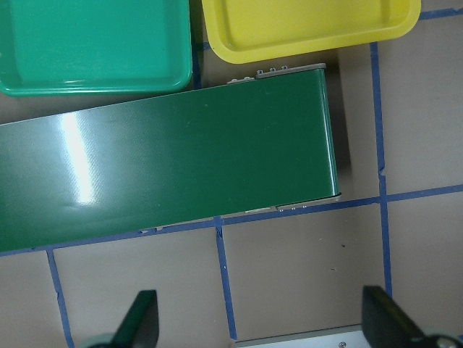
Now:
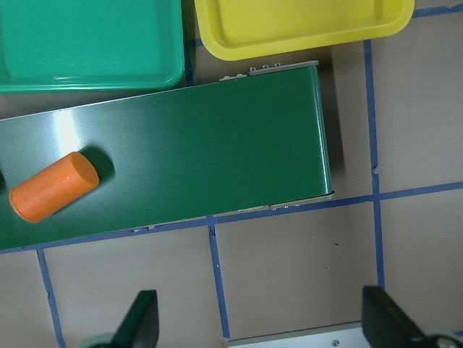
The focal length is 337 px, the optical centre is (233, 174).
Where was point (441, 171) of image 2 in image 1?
[449, 173]
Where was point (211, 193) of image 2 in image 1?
[219, 194]
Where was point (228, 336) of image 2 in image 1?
[235, 338]
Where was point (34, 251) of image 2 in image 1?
[44, 251]
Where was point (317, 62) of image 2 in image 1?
[323, 65]
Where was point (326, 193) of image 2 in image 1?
[333, 194]
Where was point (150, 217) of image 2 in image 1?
[157, 219]
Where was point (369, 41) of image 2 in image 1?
[375, 43]
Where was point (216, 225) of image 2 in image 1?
[223, 226]
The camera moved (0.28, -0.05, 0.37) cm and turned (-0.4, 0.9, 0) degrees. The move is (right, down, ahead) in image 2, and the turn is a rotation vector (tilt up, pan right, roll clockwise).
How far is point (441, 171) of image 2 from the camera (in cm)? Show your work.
Same point in image 1: (449, 173)
Lens distortion: small
Without the rotation = (449, 173) rotated by (0.4, -0.9, 0) degrees = (442, 171)
Disparity in x = 442 - 441 = 1 px, too small to triangulate
Depth: about 47.4 cm
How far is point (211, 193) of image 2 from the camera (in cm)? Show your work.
Same point in image 1: (219, 194)
Lens distortion: small
Without the rotation = (219, 194) rotated by (0.4, -0.9, 0) degrees = (214, 192)
Disparity in x = 214 - 211 = 3 px, too small to triangulate
Depth: about 39.4 cm
